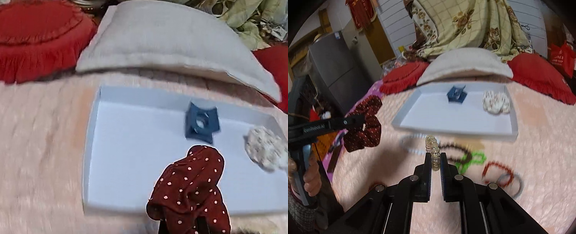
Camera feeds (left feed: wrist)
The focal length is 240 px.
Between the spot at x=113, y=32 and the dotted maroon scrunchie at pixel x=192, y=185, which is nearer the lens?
dotted maroon scrunchie at pixel x=192, y=185
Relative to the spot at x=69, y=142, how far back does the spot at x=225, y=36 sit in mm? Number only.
161
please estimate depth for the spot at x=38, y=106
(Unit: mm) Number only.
358
